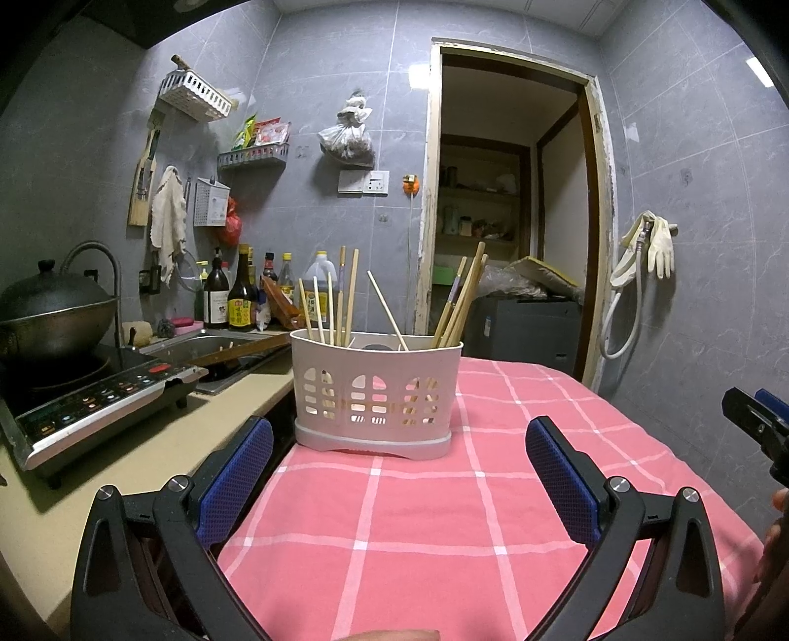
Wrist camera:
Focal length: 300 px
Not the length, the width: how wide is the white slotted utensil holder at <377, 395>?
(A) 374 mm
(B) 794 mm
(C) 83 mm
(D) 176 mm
D
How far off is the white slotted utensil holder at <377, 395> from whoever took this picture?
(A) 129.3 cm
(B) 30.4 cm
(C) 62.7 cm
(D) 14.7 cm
B
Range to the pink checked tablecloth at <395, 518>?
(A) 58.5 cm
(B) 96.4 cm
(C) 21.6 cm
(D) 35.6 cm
C
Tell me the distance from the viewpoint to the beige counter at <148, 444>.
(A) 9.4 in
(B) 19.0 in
A
